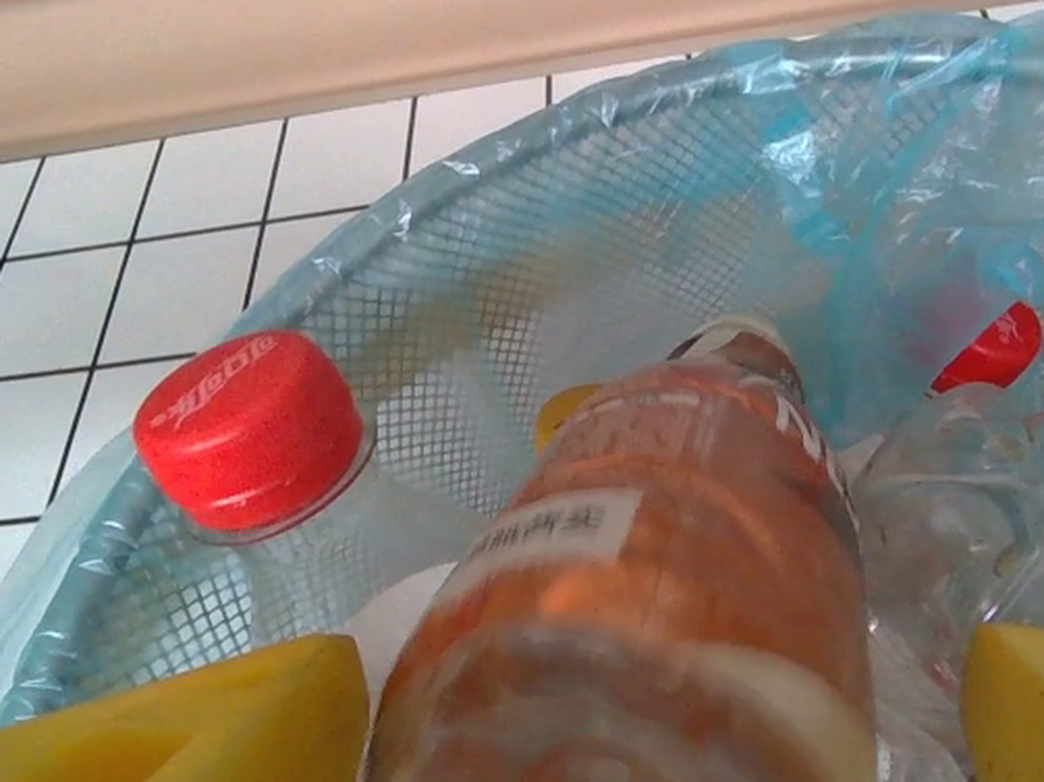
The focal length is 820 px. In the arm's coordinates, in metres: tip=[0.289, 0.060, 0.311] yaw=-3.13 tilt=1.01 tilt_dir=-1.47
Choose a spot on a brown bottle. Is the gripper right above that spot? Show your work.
Brown bottle: pixel (644, 635)
Where the gripper would land: (661, 674)
Gap right in the picture: about 0.001 m
Gap up in the picture: about 0.000 m
Picture right, in the arm's axes = (cos(yaw), sin(yaw)) = (cos(-3.13), sin(-3.13)) = (-1.000, -0.012)
Picture up, in the arm's axes = (-sin(yaw), cos(yaw)) = (0.012, -1.000)
Move = gap right * picture right + gap up * picture up = 0.001 * (-1.000, -0.012) + 0.000 * (0.012, -1.000) = (-0.001, 0.000) m
Goal = tip + move = (0.289, 0.060) + (-0.001, 0.000) = (0.288, 0.060) m
Length of the move = sqrt((-0.001)^2 + 0.000^2) = 0.001 m
Lined up (within 0.02 m)? 0.001 < 0.02, so yes
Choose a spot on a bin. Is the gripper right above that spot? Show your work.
Bin: pixel (497, 262)
Where the gripper would land: (661, 674)
Gap right in the picture: about -0.040 m
Gap up in the picture: about 0.094 m
Picture right, in the arm's axes = (cos(yaw), sin(yaw)) = (cos(-3.13), sin(-3.13)) = (-1.000, -0.012)
Picture up, in the arm's axes = (-sin(yaw), cos(yaw)) = (0.012, -1.000)
Move = gap right * picture right + gap up * picture up = -0.040 * (-1.000, -0.012) + 0.094 * (0.012, -1.000) = (0.041, -0.094) m
Goal = tip + move = (0.289, 0.060) + (0.041, -0.094) = (0.330, -0.034) m
Length of the move = sqrt(0.041^2 + (-0.094)^2) = 0.103 m
Lined up (within 0.02 m)? 0.103 >= 0.02, so no
